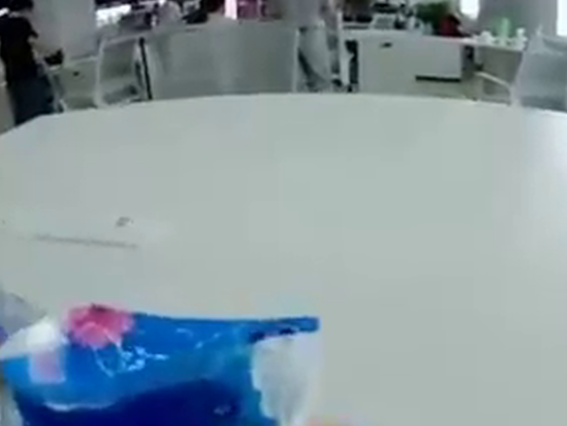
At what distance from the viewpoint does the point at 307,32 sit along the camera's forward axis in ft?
7.726

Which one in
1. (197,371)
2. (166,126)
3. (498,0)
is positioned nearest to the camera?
(197,371)

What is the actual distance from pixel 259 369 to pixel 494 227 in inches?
10.99

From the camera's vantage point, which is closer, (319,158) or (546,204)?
(546,204)

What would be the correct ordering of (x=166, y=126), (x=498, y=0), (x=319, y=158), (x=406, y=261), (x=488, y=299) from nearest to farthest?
1. (x=488, y=299)
2. (x=406, y=261)
3. (x=319, y=158)
4. (x=166, y=126)
5. (x=498, y=0)

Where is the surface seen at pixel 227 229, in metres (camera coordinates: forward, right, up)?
(0.361, -0.048, -0.014)

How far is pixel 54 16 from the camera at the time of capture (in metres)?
4.560

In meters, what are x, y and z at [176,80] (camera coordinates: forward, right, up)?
(1.230, -0.331, 0.418)

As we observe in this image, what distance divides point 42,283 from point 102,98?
279.6 cm

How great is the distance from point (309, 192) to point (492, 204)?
185mm

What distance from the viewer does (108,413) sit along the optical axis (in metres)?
0.132

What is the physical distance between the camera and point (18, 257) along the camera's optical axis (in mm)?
342

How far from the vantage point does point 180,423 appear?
0.436ft

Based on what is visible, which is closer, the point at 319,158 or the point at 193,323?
the point at 193,323

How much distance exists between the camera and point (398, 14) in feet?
15.819

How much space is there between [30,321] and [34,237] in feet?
0.580

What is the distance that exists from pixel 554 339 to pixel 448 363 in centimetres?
7.8

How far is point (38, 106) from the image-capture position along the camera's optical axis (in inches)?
124.74

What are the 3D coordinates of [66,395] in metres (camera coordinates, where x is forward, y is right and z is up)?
(0.137, -0.086, -0.070)

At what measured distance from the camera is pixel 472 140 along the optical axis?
0.554 meters

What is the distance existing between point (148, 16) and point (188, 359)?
3.695 meters

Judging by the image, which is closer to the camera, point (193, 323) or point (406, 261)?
point (193, 323)

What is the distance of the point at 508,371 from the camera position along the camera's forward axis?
198 mm
